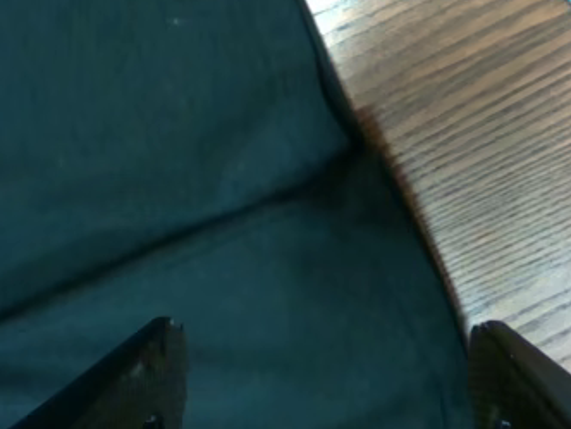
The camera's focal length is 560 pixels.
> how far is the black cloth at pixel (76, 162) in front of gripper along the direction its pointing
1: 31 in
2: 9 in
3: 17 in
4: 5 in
4
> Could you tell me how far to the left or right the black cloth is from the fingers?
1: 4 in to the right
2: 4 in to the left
2
